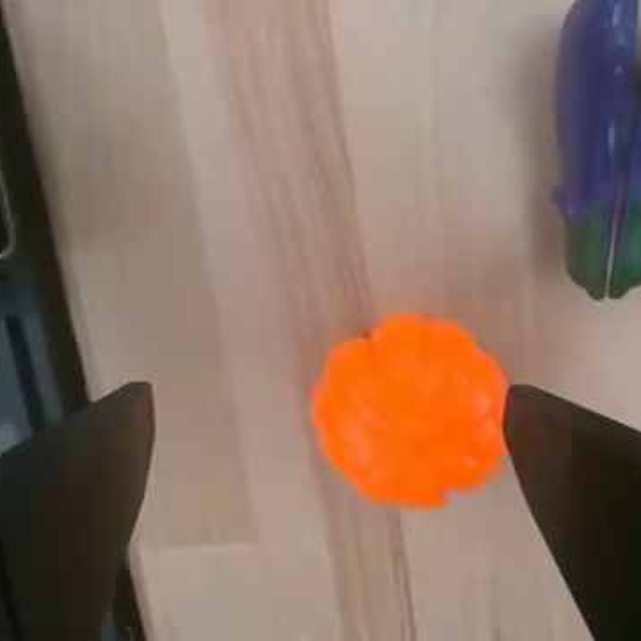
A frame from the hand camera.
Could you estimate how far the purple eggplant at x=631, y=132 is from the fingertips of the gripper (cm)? 9.0 centimetres
